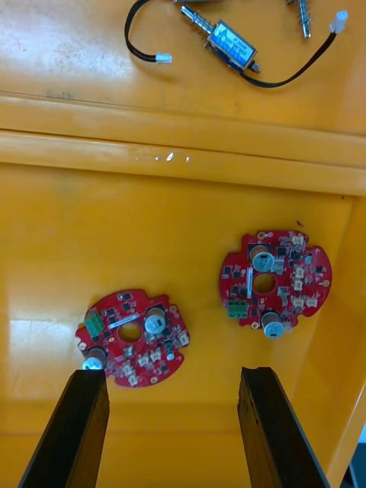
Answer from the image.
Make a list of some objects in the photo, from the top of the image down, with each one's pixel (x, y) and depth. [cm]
- small metal solenoid: [239, 54], 18.2 cm
- red circuit board: [301, 276], 23.6 cm
- red circuit board: [151, 360], 25.6 cm

